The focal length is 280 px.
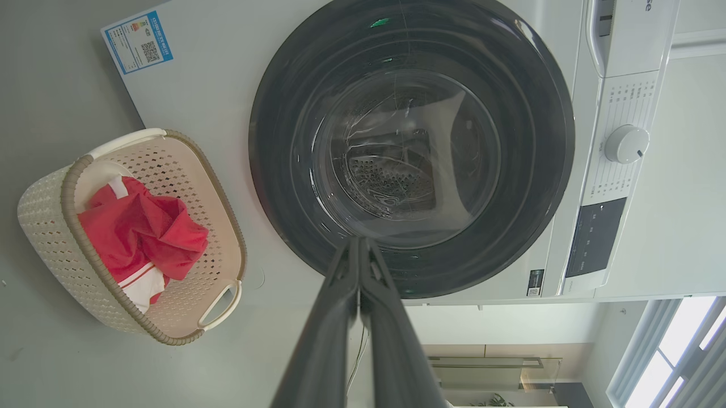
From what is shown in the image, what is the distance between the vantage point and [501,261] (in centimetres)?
40.4

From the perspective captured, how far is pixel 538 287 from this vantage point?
43.1 centimetres

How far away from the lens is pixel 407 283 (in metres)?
0.443

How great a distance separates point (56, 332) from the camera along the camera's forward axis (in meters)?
0.331
